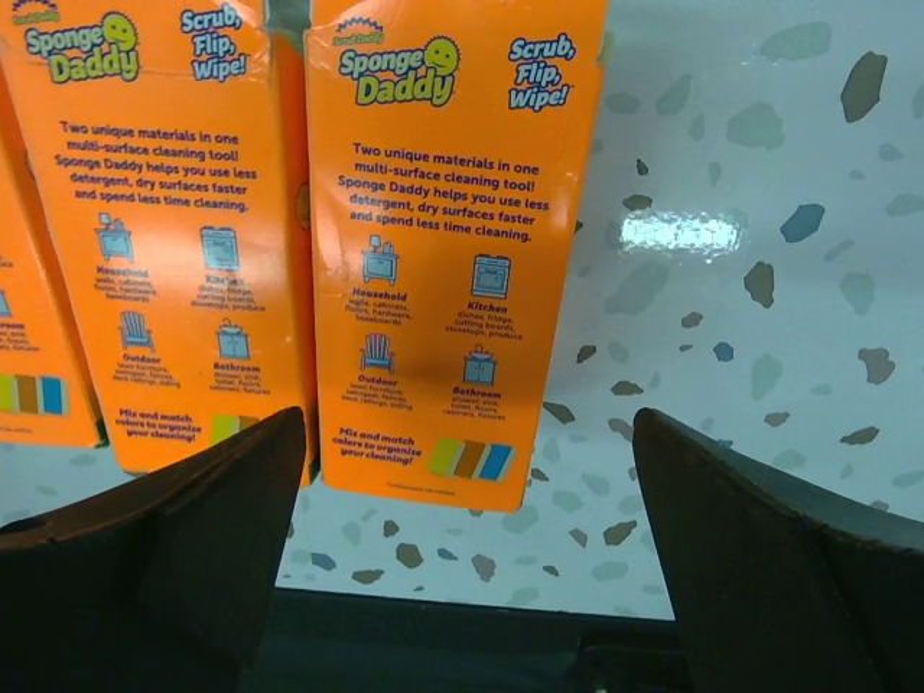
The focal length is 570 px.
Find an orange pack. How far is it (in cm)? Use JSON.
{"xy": [454, 109], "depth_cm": 13.5}
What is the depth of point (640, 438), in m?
0.146
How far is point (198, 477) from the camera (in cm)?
9.7
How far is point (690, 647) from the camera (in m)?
0.111
